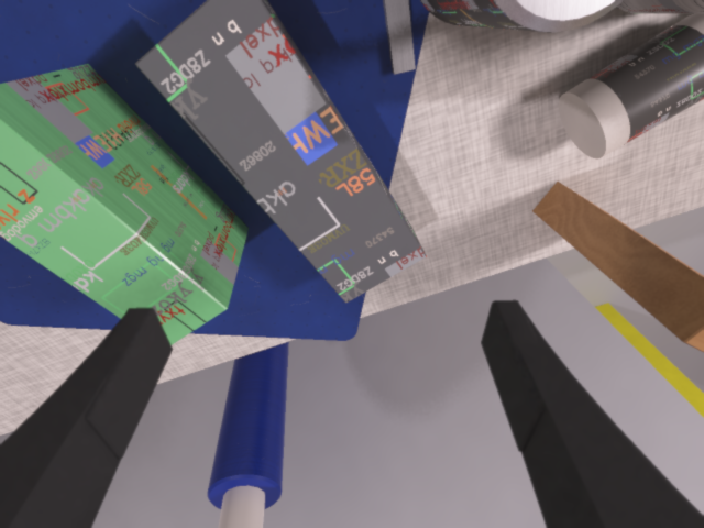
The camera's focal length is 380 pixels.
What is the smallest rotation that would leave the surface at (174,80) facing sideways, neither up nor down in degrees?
90
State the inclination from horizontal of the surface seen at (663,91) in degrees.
13
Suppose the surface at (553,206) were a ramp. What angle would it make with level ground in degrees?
90
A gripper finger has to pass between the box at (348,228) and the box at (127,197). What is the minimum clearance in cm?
3.6
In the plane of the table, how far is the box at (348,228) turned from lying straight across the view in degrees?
57
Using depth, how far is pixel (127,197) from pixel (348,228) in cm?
12.6
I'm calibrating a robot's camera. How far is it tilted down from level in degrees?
56
